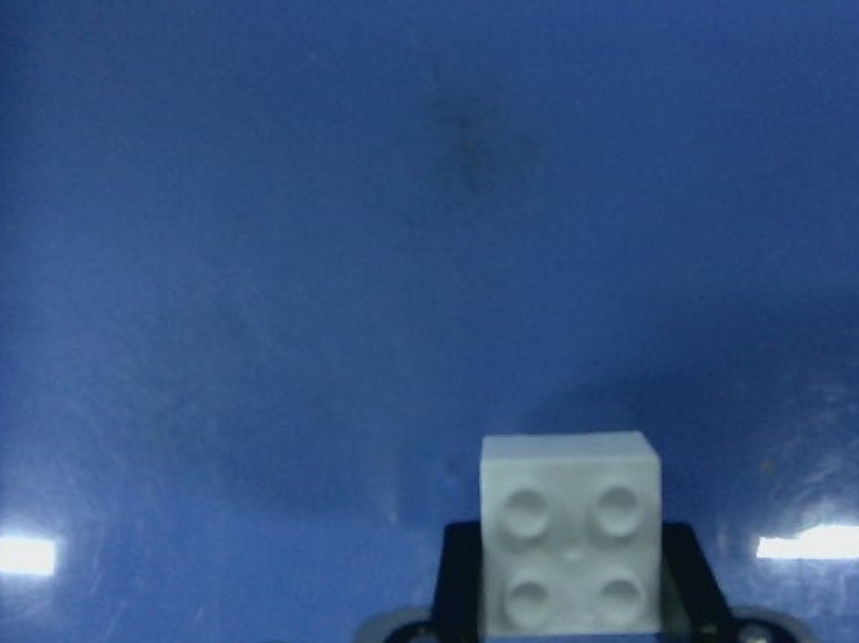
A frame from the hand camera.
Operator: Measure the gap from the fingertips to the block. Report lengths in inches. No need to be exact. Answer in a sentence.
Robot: The block is located 1 inch from the end effector's fingertips.
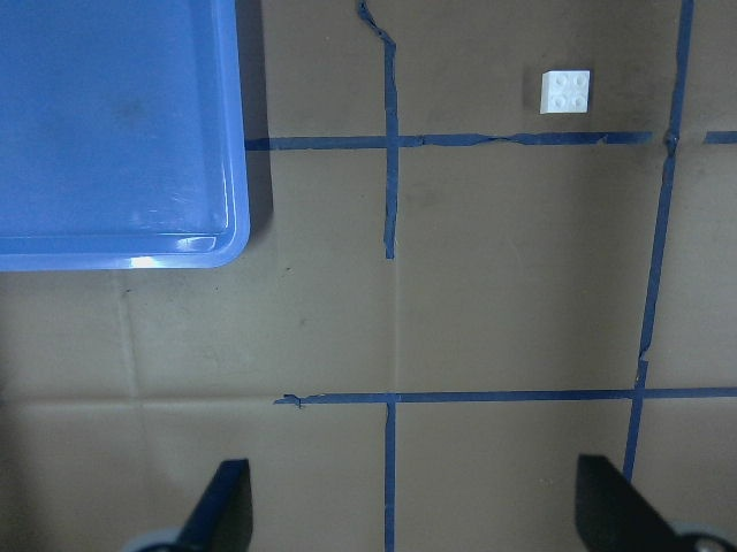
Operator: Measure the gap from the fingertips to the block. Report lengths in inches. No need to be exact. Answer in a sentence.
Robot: The block is located 14 inches from the end effector's fingertips.
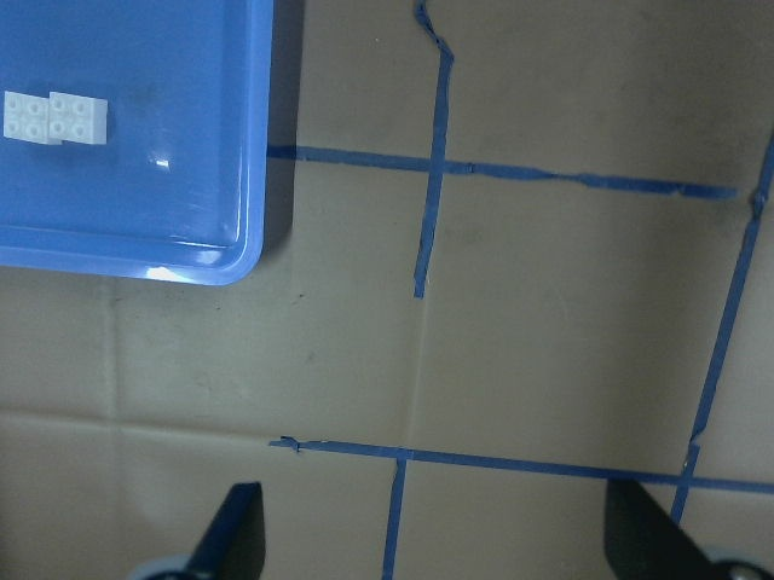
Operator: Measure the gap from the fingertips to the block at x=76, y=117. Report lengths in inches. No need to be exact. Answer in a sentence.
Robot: The block at x=76, y=117 is located 15 inches from the end effector's fingertips.
